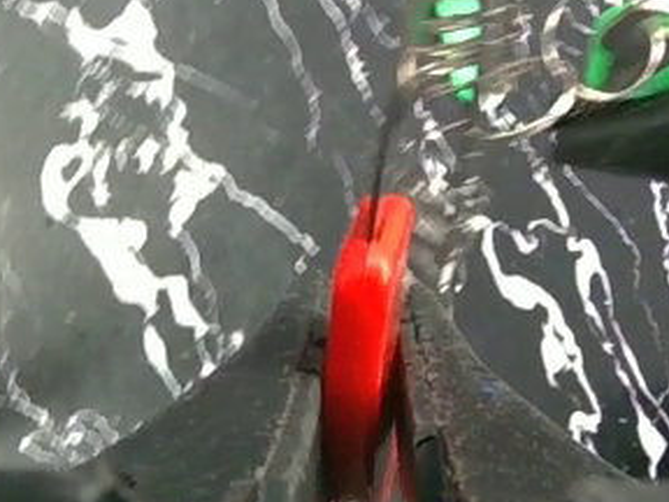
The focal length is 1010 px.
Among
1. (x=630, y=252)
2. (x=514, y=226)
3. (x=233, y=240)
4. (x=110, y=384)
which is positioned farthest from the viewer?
(x=630, y=252)

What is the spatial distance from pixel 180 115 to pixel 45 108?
0.141 ft

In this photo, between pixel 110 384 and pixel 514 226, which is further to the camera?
pixel 514 226

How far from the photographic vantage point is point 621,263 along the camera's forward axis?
1.400 ft

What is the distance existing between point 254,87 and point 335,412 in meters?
0.23

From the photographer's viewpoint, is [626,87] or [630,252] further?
[630,252]

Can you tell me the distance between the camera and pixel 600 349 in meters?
0.40

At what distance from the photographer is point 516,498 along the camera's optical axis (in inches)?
2.90

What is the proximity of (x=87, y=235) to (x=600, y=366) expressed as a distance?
0.22 metres

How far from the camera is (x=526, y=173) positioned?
1.322 feet

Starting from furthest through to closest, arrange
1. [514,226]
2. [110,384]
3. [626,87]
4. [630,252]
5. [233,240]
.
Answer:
[630,252]
[514,226]
[233,240]
[110,384]
[626,87]

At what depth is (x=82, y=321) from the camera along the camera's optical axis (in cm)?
27.0

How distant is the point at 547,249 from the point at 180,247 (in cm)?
16.6

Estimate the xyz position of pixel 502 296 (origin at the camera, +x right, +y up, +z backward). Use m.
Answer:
(0.063, -0.016, -0.374)

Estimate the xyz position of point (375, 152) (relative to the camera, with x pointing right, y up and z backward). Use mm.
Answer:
(15, 35, -352)

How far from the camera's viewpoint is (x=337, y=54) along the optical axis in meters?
0.35

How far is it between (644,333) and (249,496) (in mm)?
378

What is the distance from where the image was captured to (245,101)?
32.4 centimetres

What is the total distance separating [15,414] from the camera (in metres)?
0.25

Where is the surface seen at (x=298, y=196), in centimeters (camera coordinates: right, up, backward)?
(-1.1, 1.8, -32.6)

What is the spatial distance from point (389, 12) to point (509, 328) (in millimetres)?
127

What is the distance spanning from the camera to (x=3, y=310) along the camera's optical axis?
25.8cm

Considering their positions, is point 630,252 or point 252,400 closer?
point 252,400
